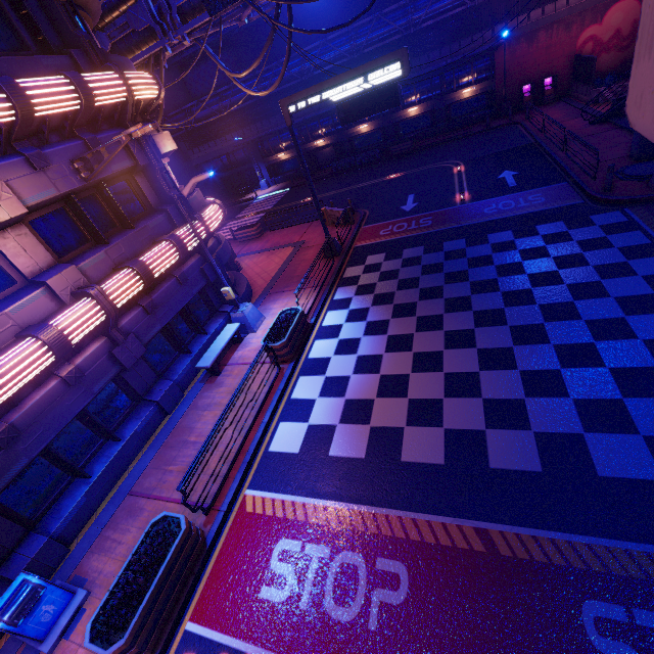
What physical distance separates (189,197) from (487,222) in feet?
43.5

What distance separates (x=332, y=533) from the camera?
267 inches

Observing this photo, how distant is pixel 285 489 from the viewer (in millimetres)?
7906

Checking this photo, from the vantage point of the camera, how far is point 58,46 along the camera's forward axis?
9.57 m

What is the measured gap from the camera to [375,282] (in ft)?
46.9

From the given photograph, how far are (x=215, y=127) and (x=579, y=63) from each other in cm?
3605

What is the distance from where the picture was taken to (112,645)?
5.63 m

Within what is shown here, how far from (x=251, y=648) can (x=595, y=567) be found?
5.87 meters

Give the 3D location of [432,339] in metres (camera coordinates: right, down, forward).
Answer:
(3.34, 0.40, 10.34)

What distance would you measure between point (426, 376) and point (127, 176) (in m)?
12.0

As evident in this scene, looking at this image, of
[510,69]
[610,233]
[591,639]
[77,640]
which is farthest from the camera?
[510,69]

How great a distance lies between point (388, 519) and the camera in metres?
6.65

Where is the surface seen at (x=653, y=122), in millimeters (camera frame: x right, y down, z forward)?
(921, -578, 922)

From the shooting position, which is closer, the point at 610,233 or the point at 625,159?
the point at 610,233

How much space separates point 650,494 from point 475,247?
10.3 meters

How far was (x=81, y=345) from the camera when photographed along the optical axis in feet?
28.6

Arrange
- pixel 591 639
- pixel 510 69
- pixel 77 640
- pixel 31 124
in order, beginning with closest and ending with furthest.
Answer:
pixel 591 639, pixel 77 640, pixel 31 124, pixel 510 69

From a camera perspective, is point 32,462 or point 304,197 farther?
point 304,197

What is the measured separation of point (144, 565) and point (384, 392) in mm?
6587

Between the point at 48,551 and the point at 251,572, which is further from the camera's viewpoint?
the point at 48,551

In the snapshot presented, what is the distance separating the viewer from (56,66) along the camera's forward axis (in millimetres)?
9094

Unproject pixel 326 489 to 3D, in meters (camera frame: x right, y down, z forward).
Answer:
(-0.01, 3.78, 7.57)

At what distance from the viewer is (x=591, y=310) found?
921cm
